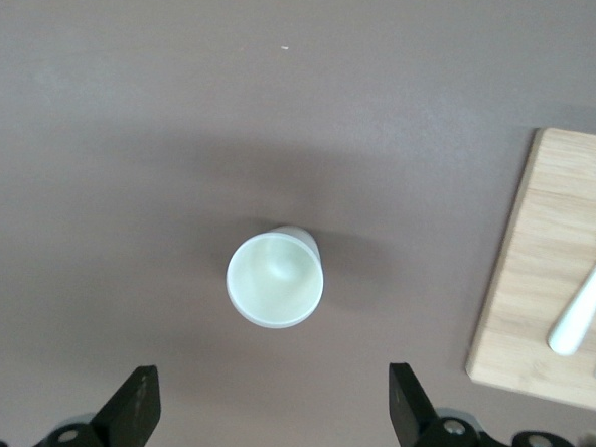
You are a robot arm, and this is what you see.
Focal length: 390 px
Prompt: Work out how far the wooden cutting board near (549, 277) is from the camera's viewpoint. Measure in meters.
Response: 0.334

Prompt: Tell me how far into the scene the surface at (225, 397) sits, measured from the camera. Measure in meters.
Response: 0.416

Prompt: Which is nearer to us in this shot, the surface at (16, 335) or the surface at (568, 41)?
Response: surface at (568, 41)

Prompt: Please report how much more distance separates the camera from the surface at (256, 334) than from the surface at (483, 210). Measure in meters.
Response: 0.054

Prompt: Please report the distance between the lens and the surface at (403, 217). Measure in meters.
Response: 0.356

